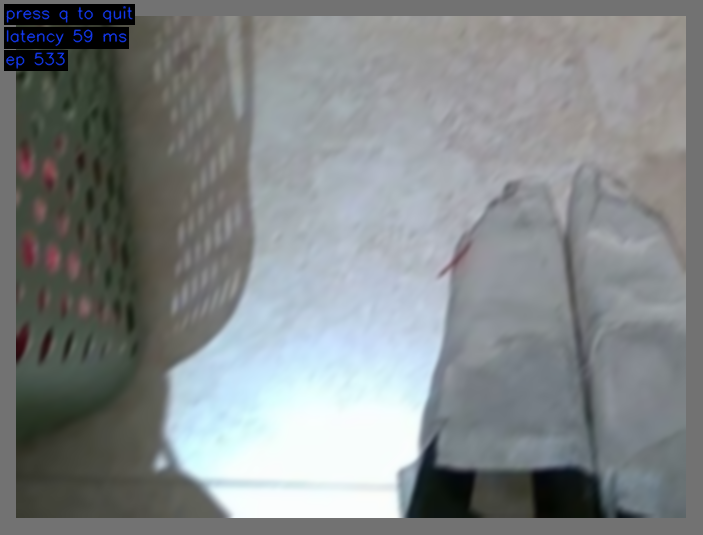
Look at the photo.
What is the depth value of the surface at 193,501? 62.7 cm
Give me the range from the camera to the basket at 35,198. 45.1 cm
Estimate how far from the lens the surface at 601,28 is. 62.0 cm
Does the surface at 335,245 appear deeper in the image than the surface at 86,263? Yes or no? Yes
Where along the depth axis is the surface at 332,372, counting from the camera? 62.3 cm
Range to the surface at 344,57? 64.2 cm
